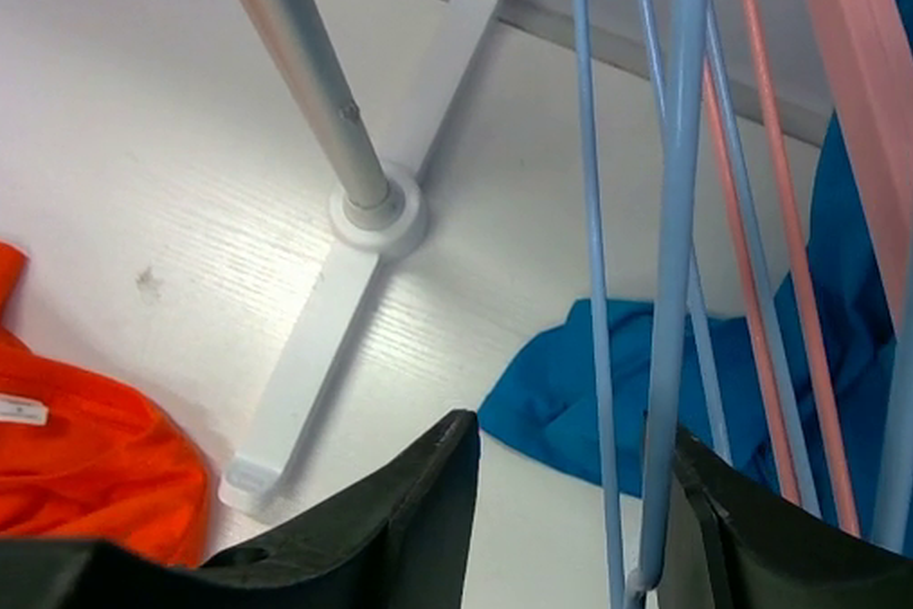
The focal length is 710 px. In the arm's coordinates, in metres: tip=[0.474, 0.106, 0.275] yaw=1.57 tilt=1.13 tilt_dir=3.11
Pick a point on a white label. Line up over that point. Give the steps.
White label: at (29, 415)
Spot straight below the gripper: (539, 489)
Gap right in the image ≈ -0.279 m
Gap up in the image ≈ 0.037 m
Image right, in the arm's axes = (cos(yaw), sin(yaw)) = (cos(1.57), sin(1.57)) = (0.001, 1.000)
Image up, in the arm's axes = (-sin(yaw), cos(yaw)) = (-1.000, 0.001)
Move = gap right · image right + gap up · image up = -0.279 · (0.001, 1.000) + 0.037 · (-1.000, 0.001) = (-0.037, -0.279) m
Goal = tip + move = (0.474, 0.106) + (-0.037, -0.279) = (0.437, -0.173) m
Distance to move = √((-0.037)² + (-0.279)²) = 0.281 m
Already lined up (within 0.02 m)? 0.281 ≥ 0.02, so no
